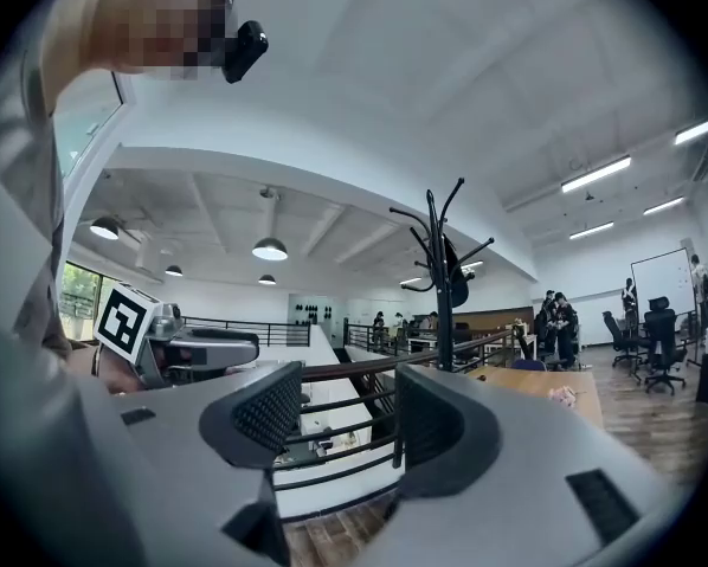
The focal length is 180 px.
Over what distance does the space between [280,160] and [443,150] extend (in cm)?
238.1

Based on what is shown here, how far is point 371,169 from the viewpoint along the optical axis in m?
1.294

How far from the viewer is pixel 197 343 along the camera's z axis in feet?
0.481

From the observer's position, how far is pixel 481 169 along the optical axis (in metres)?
2.281

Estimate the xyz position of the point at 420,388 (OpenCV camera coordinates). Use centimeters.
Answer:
(2.9, 4.6, 6.9)

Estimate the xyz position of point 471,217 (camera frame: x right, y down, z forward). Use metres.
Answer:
(1.552, -0.860, 2.032)

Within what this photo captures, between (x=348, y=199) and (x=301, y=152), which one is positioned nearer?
(x=301, y=152)

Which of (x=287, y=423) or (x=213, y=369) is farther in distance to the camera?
(x=213, y=369)

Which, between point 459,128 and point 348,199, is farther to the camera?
point 459,128

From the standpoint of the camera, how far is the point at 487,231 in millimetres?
2200

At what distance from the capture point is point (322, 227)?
4.156 m

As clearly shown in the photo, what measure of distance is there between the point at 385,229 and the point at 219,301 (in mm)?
5264

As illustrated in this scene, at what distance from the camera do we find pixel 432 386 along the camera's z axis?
0.065 metres

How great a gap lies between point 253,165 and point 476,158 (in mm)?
3007

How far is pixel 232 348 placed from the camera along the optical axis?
0.168 m

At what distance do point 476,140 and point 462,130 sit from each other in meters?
0.291

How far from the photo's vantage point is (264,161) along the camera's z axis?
0.858 metres
